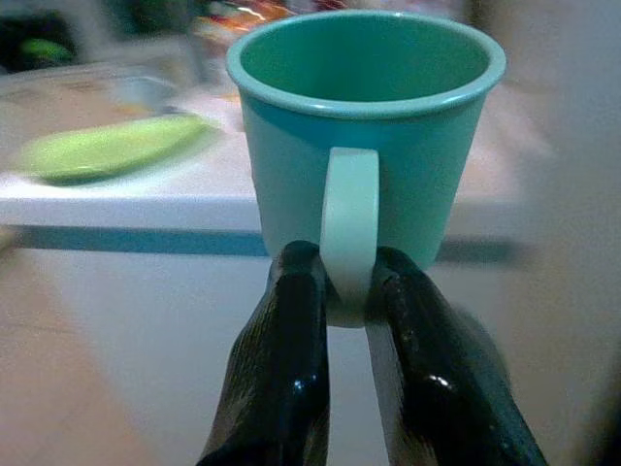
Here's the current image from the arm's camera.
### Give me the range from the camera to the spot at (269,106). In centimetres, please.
10.2 centimetres

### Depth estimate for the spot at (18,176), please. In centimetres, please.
46.9 centimetres

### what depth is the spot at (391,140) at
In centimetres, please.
9.7 centimetres

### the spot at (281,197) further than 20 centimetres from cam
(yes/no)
no

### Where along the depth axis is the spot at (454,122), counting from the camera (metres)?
0.101 metres

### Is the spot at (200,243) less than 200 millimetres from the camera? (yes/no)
no

